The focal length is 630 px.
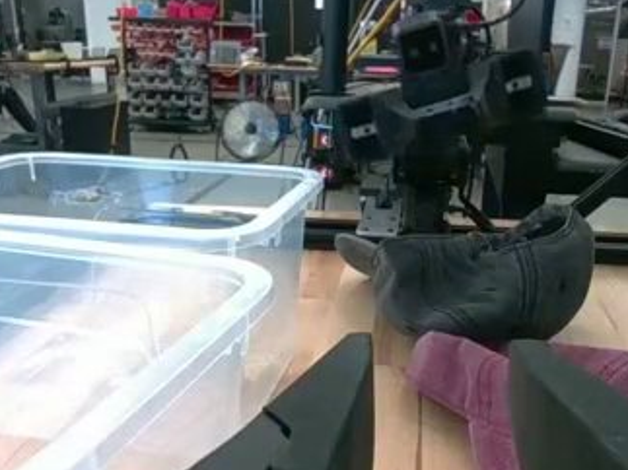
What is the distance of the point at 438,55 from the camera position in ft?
1.868

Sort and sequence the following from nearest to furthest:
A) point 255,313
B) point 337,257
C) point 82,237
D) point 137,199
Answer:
1. point 255,313
2. point 82,237
3. point 137,199
4. point 337,257

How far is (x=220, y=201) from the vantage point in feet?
1.616

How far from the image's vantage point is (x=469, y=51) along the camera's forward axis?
1.942ft

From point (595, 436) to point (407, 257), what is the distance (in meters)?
0.420

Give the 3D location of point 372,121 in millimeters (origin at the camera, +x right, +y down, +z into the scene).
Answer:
(55, -104, 580)

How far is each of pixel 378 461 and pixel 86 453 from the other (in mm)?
254

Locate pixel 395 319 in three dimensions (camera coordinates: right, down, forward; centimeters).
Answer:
(6.5, 6.7, 49.1)

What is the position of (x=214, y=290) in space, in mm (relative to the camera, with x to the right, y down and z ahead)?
(-49, 28, 329)

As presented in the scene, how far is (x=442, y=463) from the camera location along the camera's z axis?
380 millimetres

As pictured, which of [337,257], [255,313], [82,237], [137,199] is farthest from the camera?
[337,257]

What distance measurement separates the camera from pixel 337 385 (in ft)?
0.277

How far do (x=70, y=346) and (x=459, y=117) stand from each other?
1.239 feet

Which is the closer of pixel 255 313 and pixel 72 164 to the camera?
pixel 255 313

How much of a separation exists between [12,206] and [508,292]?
368mm

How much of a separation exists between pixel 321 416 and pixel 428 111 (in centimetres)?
52.0

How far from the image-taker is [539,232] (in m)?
0.485

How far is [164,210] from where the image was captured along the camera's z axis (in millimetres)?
500

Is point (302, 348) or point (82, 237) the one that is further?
point (302, 348)

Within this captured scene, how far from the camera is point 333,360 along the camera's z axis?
0.095 metres

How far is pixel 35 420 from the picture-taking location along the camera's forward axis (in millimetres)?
410

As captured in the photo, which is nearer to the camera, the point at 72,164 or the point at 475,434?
the point at 475,434

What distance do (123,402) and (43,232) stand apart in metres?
0.202
